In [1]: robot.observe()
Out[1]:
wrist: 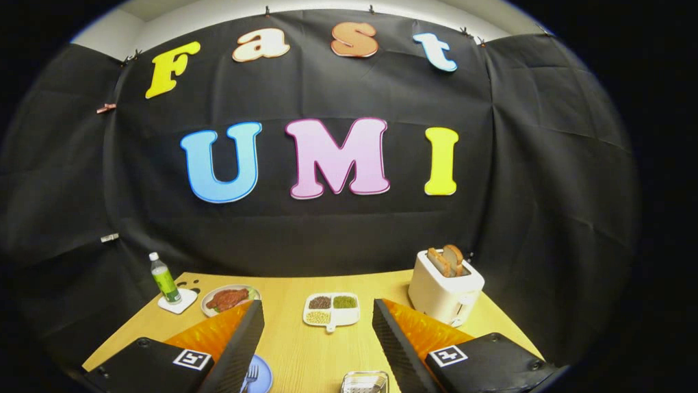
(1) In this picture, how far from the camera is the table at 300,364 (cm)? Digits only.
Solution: 35.1
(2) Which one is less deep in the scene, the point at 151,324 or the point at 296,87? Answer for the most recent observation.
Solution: point at 151,324
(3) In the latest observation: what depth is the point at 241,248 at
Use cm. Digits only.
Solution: 79.1
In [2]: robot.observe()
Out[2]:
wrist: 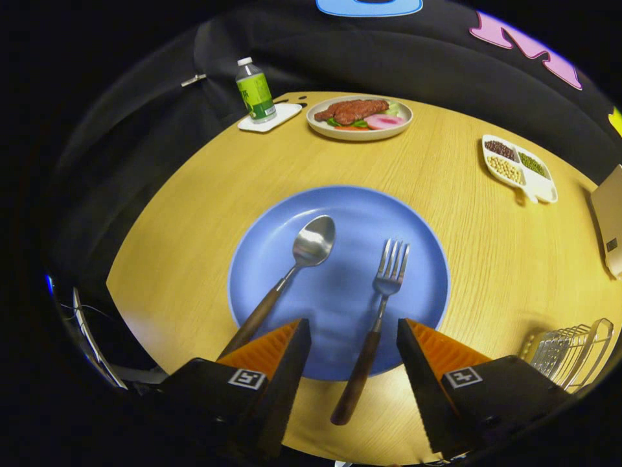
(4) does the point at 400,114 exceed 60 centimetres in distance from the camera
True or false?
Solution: false
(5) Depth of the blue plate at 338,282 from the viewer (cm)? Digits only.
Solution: 19.7
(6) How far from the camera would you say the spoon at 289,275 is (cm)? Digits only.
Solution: 20.5
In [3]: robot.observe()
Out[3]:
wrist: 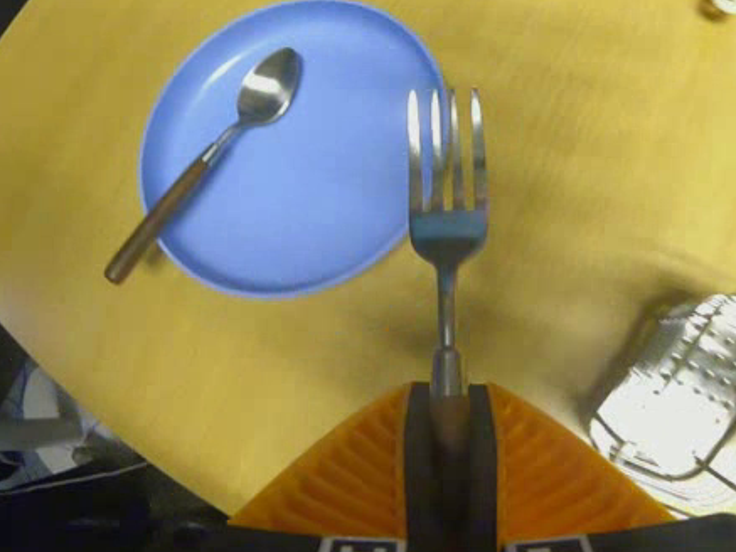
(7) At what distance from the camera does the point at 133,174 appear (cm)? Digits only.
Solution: 38.8
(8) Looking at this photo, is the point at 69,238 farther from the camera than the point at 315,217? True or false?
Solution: true
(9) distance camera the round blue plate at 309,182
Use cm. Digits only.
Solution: 33.3
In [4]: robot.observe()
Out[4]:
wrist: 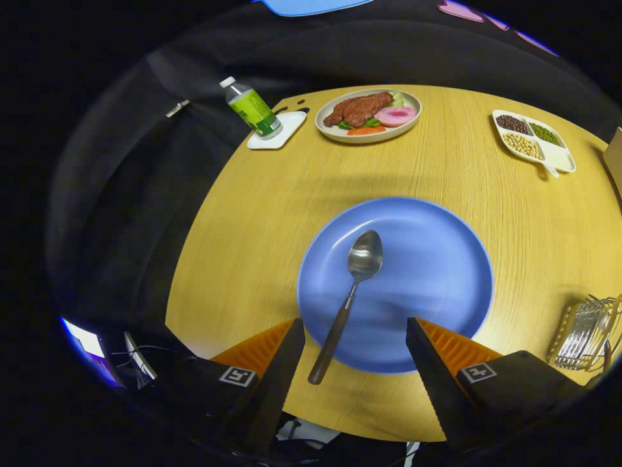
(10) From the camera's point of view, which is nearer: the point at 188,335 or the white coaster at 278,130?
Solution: point at 188,335
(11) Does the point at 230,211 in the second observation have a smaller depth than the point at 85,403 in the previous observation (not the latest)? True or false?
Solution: true
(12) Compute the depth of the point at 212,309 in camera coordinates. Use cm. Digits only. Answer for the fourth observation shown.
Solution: 32.5
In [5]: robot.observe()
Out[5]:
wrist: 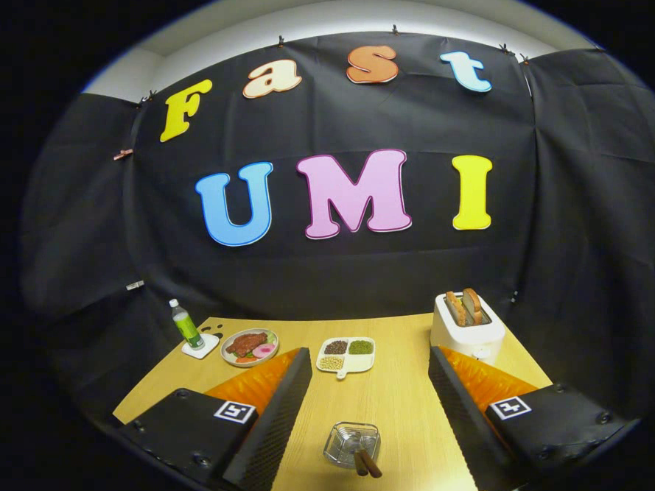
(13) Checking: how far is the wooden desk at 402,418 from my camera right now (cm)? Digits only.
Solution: 34.7
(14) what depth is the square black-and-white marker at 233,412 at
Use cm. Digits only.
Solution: 6.3
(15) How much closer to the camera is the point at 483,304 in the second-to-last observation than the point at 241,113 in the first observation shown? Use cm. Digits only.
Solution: 57.2
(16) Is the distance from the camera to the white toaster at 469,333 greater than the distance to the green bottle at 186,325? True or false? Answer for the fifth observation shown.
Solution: false
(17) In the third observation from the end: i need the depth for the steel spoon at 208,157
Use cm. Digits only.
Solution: 33.5
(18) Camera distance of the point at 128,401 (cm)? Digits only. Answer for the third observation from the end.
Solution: 36.2
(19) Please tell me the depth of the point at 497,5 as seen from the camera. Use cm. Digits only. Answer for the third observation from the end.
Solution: 32.2
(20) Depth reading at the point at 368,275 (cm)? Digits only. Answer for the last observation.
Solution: 84.8
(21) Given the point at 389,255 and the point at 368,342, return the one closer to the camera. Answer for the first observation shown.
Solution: point at 368,342
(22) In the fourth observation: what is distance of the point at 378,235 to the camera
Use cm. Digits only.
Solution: 23.3
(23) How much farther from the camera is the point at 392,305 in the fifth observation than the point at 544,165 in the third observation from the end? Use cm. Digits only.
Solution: 56.2
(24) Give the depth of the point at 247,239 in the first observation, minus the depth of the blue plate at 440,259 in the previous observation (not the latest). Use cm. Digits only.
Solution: 59.7
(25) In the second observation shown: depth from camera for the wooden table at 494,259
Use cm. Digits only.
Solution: 16.9
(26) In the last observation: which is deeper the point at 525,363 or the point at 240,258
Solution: point at 240,258
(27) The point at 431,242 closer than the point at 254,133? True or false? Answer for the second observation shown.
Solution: true
